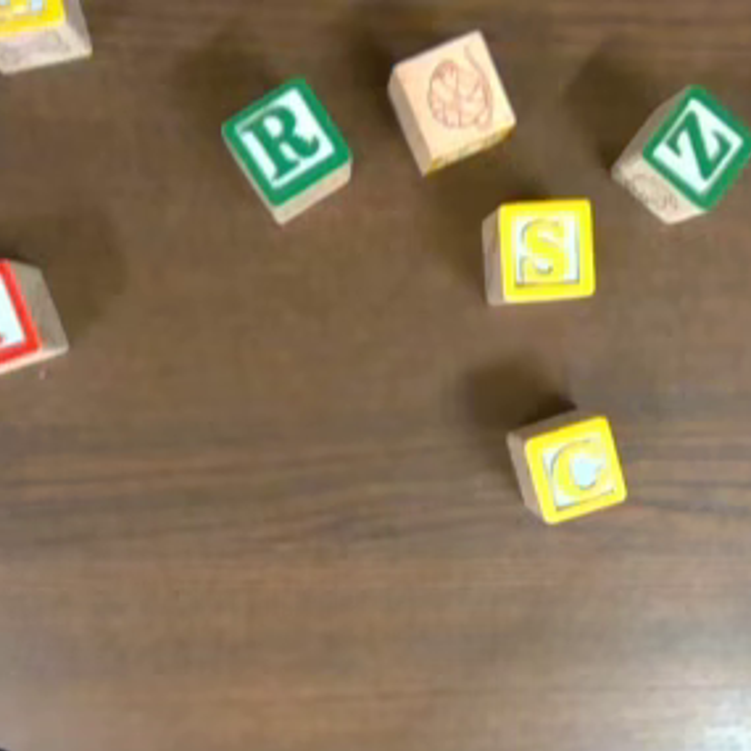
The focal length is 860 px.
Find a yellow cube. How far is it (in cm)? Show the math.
Pixel: (565, 451)
Edge pixels: (521, 481), (614, 452)
Size in the image = sqrt((614 - 521)^2 + (481 - 452)^2) = 97 px
Physical size: about 3.3 cm
Distance from the camera = focal length * physical size / size in the image = 860 * 3.3 / 97 = 29.3 cm
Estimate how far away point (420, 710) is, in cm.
32.8
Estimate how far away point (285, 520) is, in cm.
31.1
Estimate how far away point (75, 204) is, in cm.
28.8
